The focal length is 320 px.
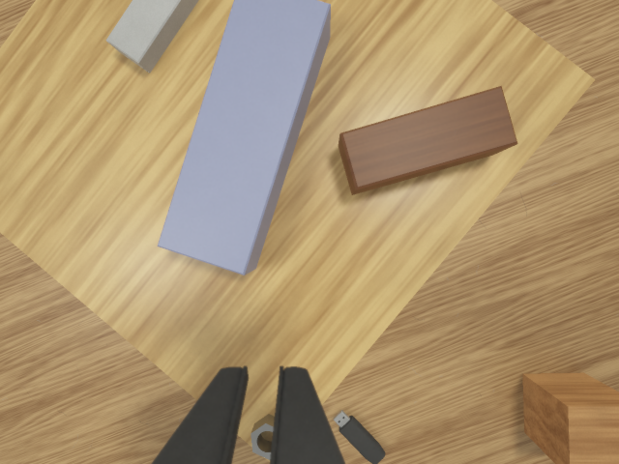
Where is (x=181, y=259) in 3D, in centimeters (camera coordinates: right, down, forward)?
(-8.1, 1.8, 20.1)

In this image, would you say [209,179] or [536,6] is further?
[536,6]

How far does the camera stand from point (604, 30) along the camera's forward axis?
7.42 inches

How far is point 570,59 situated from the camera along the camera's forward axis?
0.190 m

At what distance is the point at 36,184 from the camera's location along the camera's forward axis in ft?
0.674

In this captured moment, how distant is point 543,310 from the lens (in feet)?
0.628

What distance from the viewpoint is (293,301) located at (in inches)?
7.79

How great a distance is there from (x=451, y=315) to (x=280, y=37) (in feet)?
0.612

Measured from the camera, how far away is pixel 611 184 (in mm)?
189

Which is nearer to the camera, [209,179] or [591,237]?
[209,179]

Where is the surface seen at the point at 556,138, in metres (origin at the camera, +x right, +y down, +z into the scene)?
(0.149, -0.056, 0.190)

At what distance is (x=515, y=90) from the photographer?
0.190 meters

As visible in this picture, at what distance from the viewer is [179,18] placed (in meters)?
0.194

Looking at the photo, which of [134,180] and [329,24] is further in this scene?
[134,180]

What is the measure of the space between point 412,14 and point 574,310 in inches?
8.06

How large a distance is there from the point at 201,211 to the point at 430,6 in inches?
7.23

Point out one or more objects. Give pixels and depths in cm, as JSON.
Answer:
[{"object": "cube", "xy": [572, 418], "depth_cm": 15.6}, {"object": "nut", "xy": [259, 440], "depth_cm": 19.4}, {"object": "block", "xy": [247, 131], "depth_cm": 16.7}, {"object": "plug", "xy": [359, 437], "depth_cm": 19.1}]

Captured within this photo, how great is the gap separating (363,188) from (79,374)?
216 millimetres
